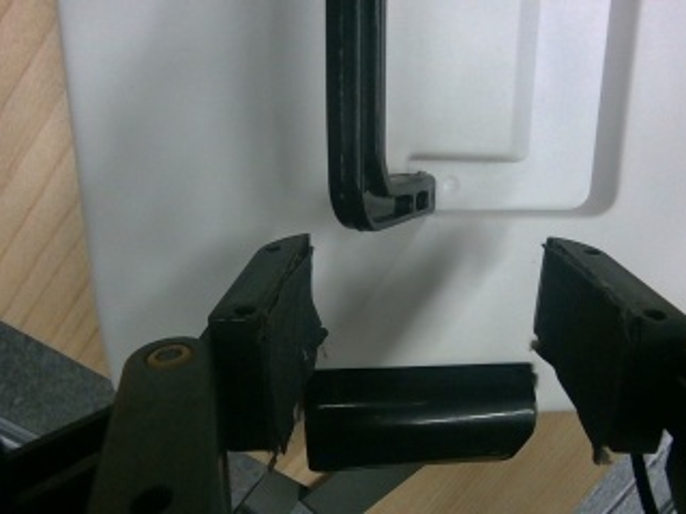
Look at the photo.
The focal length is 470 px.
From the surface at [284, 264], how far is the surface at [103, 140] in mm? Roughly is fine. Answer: 68
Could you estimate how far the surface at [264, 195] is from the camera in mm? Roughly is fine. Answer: 128
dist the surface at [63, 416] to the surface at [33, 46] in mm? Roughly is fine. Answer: 898
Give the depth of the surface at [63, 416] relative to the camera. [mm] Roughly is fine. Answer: 866
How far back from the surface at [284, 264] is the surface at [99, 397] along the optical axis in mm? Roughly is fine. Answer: 769
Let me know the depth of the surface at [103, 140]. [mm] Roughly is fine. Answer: 124
